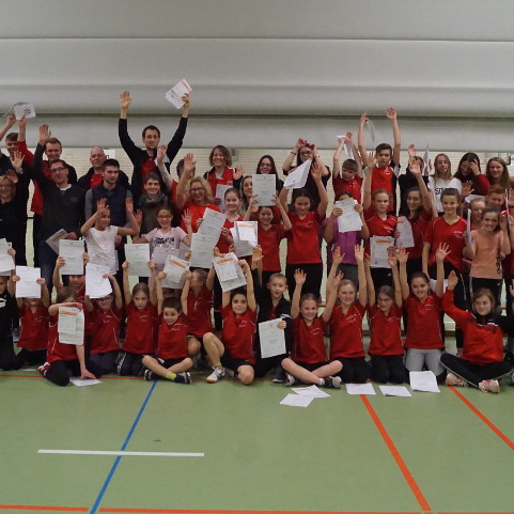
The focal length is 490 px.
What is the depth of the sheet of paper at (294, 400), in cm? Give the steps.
Endpoints: (282, 398), (312, 401)
Physical size ≈ 26.2 cm
Size in the image = √((312 − 282)² + (401 − 398)²) = 30 px
Depth = focal length × physical size ÷ size in the image = 490 × 26.2 ÷ 30 = 427.9 cm
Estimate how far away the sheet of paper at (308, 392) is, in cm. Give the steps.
Endpoints: (290, 388), (329, 394)
Physical size ≈ 36.3 cm
Size in the image = √((329 − 290)² + (394 − 388)²) = 39 px
Depth = focal length × physical size ÷ size in the image = 490 × 36.3 ÷ 39 = 456.1 cm
